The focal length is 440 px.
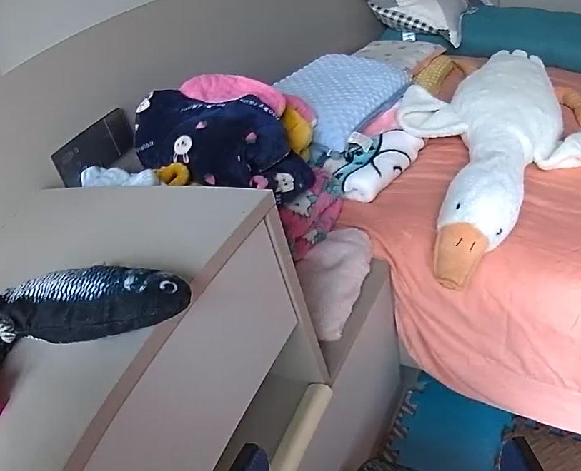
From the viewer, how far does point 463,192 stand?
0.705m

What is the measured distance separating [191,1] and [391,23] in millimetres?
1042

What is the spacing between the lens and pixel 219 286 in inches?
15.03

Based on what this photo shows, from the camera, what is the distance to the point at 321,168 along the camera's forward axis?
0.868 meters

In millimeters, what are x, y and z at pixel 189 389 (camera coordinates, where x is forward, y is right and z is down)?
(354, -90, 126)

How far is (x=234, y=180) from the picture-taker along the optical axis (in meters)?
0.659

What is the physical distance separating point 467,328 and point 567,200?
340 mm

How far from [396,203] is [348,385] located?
35.9cm

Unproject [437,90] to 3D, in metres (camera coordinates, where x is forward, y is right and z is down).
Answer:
(1.284, 0.430, -0.474)

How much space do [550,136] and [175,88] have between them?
83.2cm

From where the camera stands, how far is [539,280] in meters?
0.651

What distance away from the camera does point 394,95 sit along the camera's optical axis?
1042 millimetres

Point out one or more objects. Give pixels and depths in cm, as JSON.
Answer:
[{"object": "long white plush goose", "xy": [491, 166], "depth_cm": 72.8}, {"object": "pale grey cabinet", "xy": [113, 415], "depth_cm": 27.9}]

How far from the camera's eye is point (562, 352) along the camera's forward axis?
0.673 m

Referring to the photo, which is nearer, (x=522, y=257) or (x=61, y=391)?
(x=61, y=391)

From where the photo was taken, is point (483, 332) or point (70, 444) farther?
point (483, 332)

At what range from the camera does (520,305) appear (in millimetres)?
676
